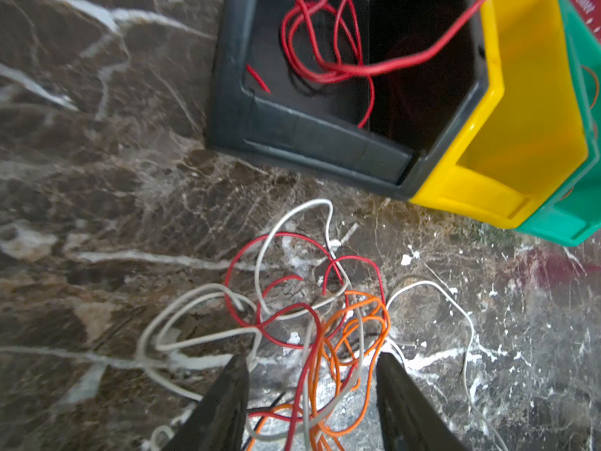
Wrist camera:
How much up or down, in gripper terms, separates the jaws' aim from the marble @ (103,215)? 1.7 inches up.
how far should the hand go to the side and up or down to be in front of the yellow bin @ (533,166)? 6.8 inches to the right, 1.5 inches up.
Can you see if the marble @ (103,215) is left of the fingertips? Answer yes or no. Yes.
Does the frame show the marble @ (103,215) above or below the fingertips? Above.
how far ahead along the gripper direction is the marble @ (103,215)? About 1.4 inches.
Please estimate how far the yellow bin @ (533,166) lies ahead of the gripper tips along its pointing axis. About 5.2 inches.
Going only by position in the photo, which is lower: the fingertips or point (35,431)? Point (35,431).
